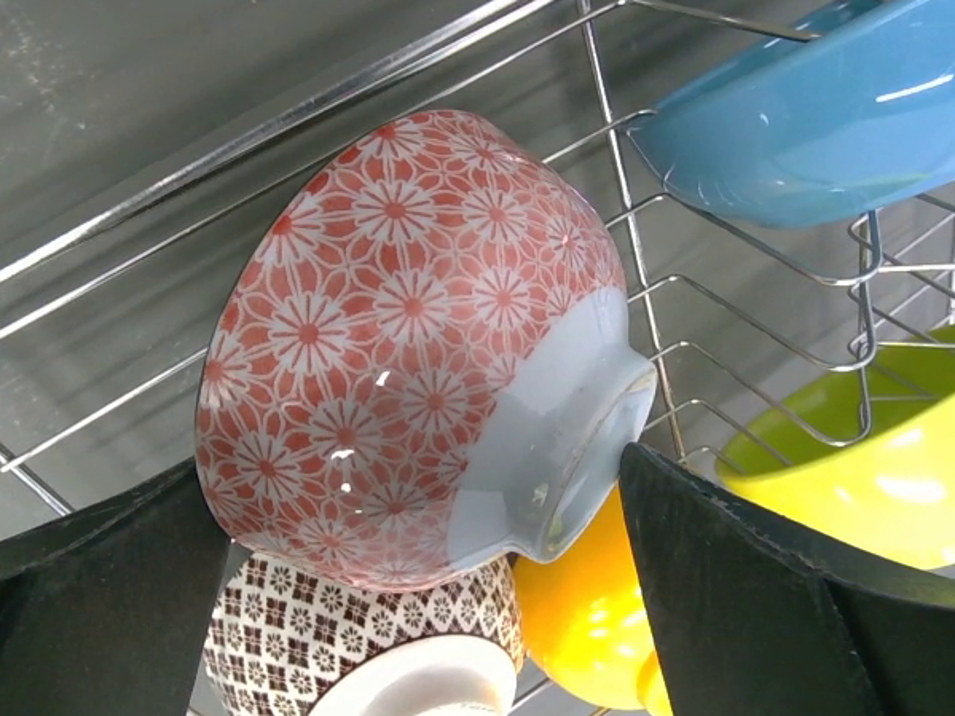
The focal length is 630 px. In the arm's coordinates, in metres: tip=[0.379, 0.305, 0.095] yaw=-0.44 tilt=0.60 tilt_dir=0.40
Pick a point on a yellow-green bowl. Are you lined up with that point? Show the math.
Yellow-green bowl: at (879, 495)
Going straight down, the gripper lands at: (429, 458)
Gap right in the picture ≈ 0.156 m
Gap up in the picture ≈ -0.042 m
Picture right, in the arm's axes = (cos(yaw), sin(yaw)) = (cos(-0.44), sin(-0.44)) = (0.905, -0.426)
Picture up, in the arm's axes = (-sin(yaw), cos(yaw)) = (0.426, 0.905)
Move = gap right · picture right + gap up · picture up = 0.156 · (0.905, -0.426) + (-0.042) · (0.426, 0.905) = (0.123, -0.104) m
Goal = tip + move = (0.379, 0.305) + (0.123, -0.104) = (0.502, 0.201) m
Length of the move = √(0.123² + (-0.104)²) = 0.161 m
Lined up (within 0.02 m)? 0.161 ≥ 0.02, so no
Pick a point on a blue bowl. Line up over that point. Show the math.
Blue bowl: at (833, 128)
Going straight down, the gripper lands at: (429, 458)
Gap right in the picture ≈ 0.087 m
Gap up in the picture ≈ 0.074 m
Picture right, in the arm's axes = (cos(yaw), sin(yaw)) = (cos(-0.44), sin(-0.44)) = (0.905, -0.426)
Picture up, in the arm's axes = (-sin(yaw), cos(yaw)) = (0.426, 0.905)
Move = gap right · picture right + gap up · picture up = 0.087 · (0.905, -0.426) + 0.074 · (0.426, 0.905) = (0.110, 0.030) m
Goal = tip + move = (0.379, 0.305) + (0.110, 0.030) = (0.489, 0.335) m
Length of the move = √(0.110² + 0.030²) = 0.114 m
Already lined up (within 0.02 m)? 0.114 ≥ 0.02, so no
